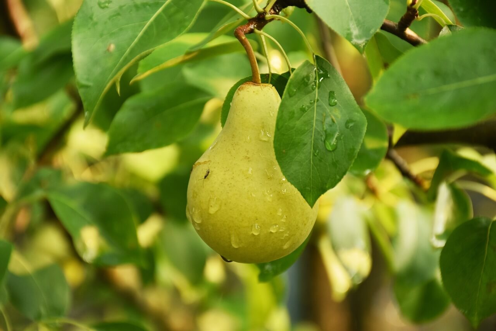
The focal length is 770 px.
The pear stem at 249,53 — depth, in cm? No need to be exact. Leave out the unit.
41

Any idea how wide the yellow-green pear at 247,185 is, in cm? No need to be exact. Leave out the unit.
7

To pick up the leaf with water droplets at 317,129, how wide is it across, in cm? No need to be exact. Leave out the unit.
4

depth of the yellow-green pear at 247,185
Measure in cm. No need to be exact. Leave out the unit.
40

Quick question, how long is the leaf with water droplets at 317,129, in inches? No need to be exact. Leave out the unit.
3

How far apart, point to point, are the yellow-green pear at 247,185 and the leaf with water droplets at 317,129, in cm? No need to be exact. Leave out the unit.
5

